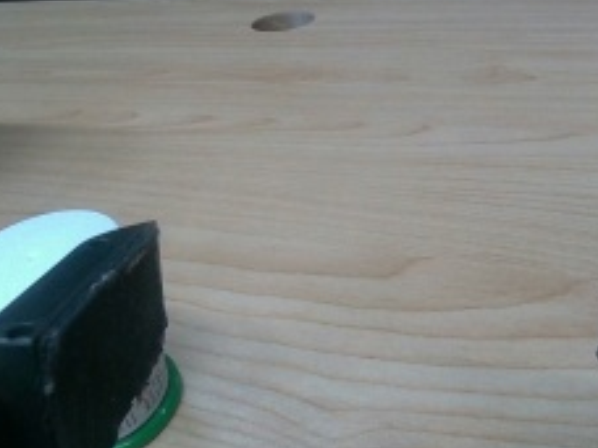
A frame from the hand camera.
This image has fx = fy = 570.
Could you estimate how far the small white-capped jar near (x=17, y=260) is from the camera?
Around 13.7 centimetres.
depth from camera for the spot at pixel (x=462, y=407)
Around 14.7 centimetres.
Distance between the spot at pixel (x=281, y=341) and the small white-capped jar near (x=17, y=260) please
Around 7.7 centimetres.
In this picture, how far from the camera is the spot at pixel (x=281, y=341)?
Around 17.5 centimetres.
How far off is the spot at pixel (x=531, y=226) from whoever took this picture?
Around 20.3 centimetres.
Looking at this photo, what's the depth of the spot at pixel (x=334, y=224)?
Around 22.0 centimetres.
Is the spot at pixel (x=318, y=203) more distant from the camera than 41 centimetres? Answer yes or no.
No.
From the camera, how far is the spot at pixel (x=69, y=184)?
Around 27.5 centimetres.
